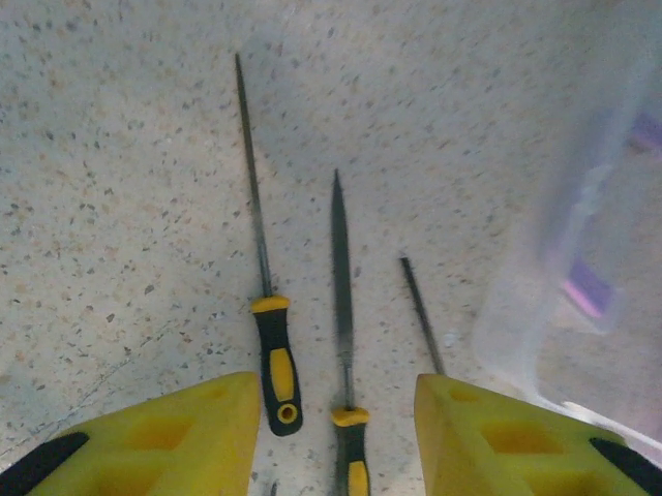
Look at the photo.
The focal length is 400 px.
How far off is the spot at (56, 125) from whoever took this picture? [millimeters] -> 162 millimeters.
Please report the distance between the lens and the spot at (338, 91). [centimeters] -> 20 centimeters.
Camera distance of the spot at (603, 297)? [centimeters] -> 24 centimeters.
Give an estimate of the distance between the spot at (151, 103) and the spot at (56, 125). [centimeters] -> 4 centimeters.
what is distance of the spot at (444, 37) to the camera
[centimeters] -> 22 centimeters.
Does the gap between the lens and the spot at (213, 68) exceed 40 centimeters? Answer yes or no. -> No.
